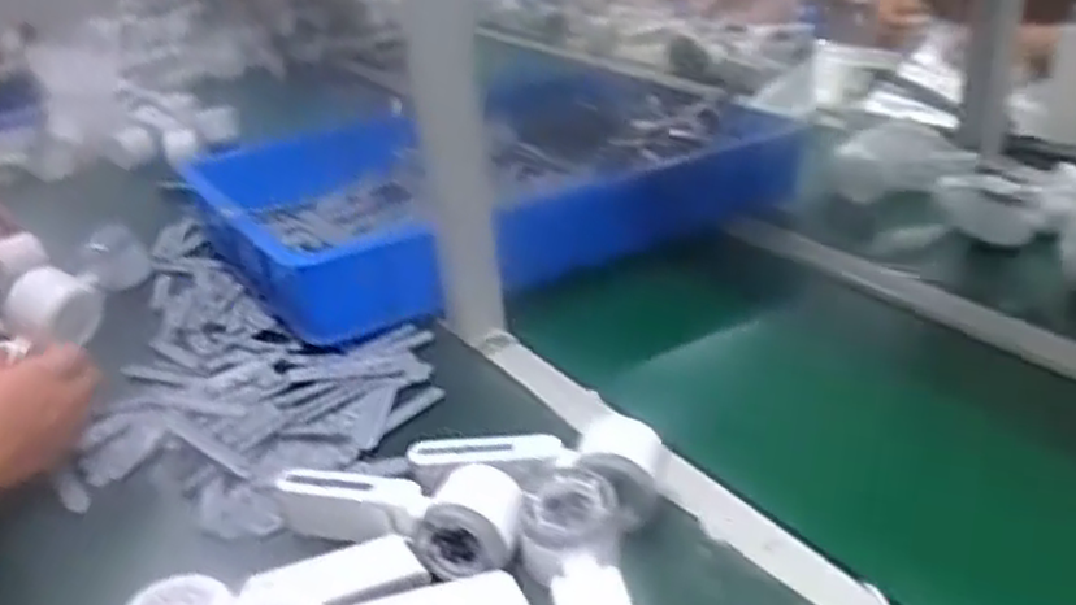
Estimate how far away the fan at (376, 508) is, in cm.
61.5
